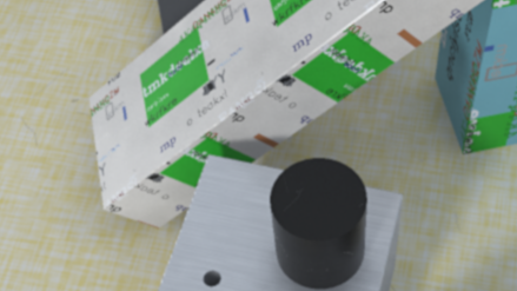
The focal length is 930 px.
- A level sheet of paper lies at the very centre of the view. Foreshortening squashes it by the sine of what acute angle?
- 55°.
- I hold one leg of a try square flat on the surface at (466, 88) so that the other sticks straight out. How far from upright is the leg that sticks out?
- 90°.
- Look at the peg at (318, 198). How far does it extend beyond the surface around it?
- 1.5 inches.
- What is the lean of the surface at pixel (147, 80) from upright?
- 51°.
